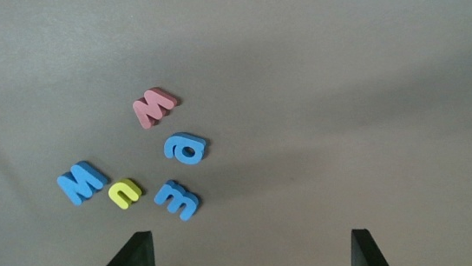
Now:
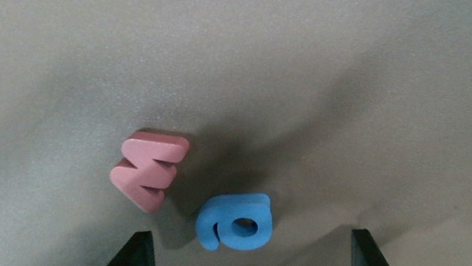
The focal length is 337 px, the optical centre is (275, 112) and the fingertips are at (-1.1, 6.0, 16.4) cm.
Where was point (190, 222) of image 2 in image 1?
[162, 140]
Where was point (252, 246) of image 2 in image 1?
[189, 163]
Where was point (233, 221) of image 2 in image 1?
[184, 147]
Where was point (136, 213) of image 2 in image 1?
[138, 126]
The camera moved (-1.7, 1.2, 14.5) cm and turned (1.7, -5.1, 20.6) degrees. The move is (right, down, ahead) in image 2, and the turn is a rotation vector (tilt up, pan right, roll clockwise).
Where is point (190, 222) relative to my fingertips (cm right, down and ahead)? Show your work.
In image 1: (162, 140)
Lens distortion: small
Without the rotation = (162, 140) rotated by (-1.7, 5.1, -20.6) degrees = (212, 181)
Shift in y = 181 − 222 = -41 px
Pixels from centre = 181 − 112 = 69 px
Depth = (focal length × move down − pixels from centre × move ahead) / shift = (337 × 1.2 − 69 × 14.5) / (-41) = (404.4 − 1000.5) / (-41) = -596.1 / (-41) = 14.5 cm
Right of the camera = (x − centre x) × depth / focal length = (190 − 275) × 14.5 / 337 = -3.7 cm
Down from the camera = (y − centre y) × depth / focal length = (222 − 112) × 14.5 / 337 = 4.7 cm
Offset = (right, down, depth) − fingertips = (-3.7, 4.7, 14.5) − (-1.1, 6.0, 16.4) = (-2.6, -1.3, -1.9) cm
If I closed now, would that point be between the fingertips? maybe
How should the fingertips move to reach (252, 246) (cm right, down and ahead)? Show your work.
In image 1: (189, 163)
Lens distortion: small
Without the rotation = (189, 163) rotated by (-1.7, 5.1, -20.6) degrees = (244, 194)
Shift in y = 194 − 246 = -52 px
Pixels from centre = 194 − 112 = 82 px
Depth = (focal length × move down − pixels from centre × move ahead) / shift = (337 × 1.2 − 82 × 14.5) / (-52) = (404.4 − 1189) / (-52) = -784.6 / (-52) = 15.1 cm
Right of the camera = (x − centre x) × depth / focal length = (252 − 275) × 15.1 / 337 = -1.0 cm
Down from the camera = (y − centre y) × depth / focal length = (246 − 112) × 15.1 / 337 = 6.0 cm
Offset = (right, down, depth) − fingertips = (-1.0, 6.0, 15.1) − (-1.1, 6.0, 16.4) = (0.1, 0.0, -1.3) cm
If I closed now, would that point be between the fingertips? yes
